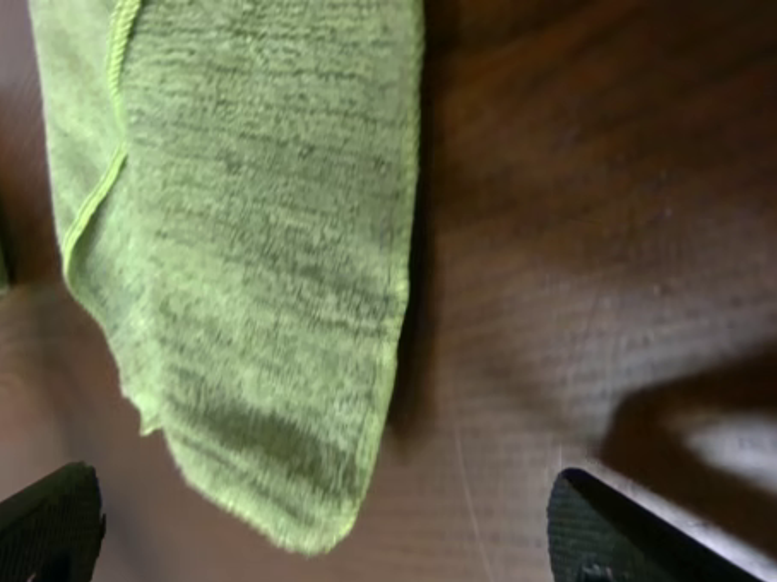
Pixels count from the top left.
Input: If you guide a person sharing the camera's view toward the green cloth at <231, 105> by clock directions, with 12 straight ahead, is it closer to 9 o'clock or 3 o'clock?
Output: 9 o'clock
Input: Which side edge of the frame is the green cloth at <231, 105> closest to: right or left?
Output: left
